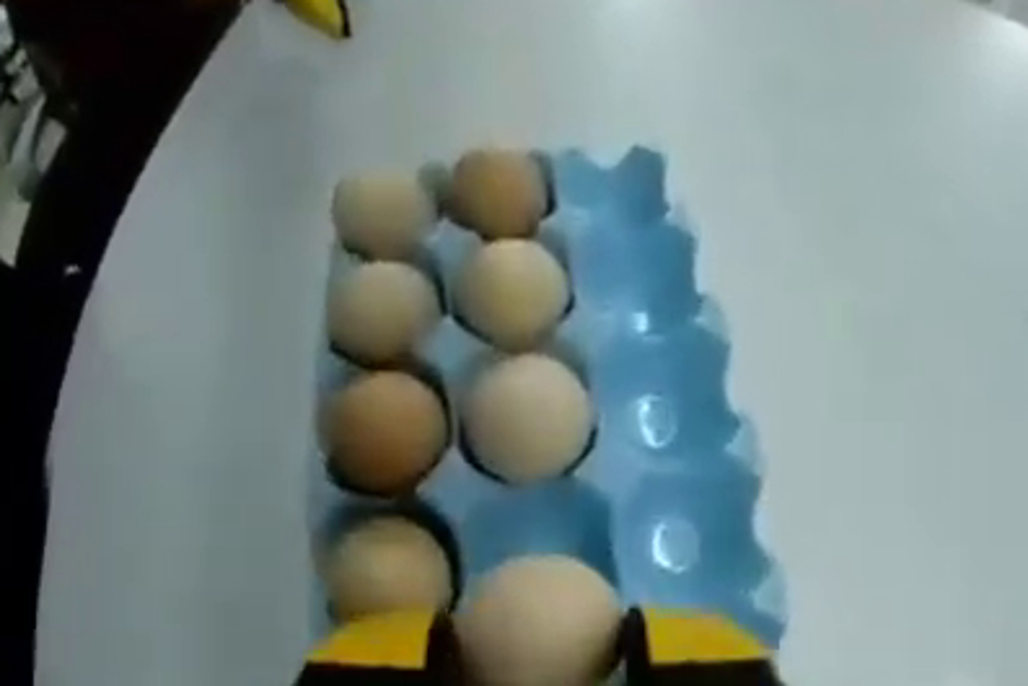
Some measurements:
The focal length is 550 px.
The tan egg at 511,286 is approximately 0.037 m in width.
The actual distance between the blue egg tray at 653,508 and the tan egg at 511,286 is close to 0.084 m.
